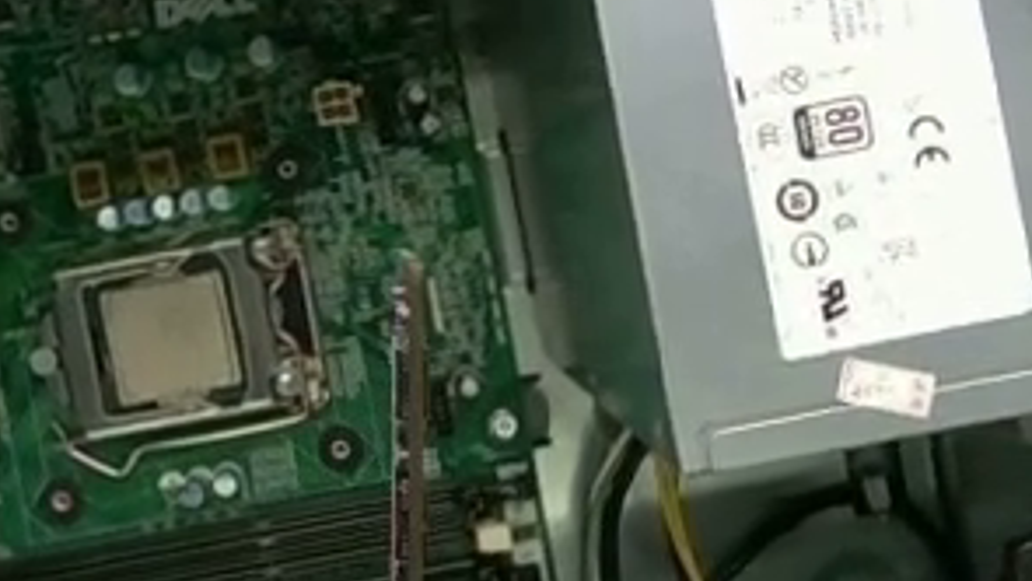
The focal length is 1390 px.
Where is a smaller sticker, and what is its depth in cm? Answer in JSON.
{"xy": [872, 386], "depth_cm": 22.3}
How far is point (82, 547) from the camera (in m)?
0.366
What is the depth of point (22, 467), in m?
0.366
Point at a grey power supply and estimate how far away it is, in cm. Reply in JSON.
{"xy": [802, 43], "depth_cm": 22.4}
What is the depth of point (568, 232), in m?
0.305
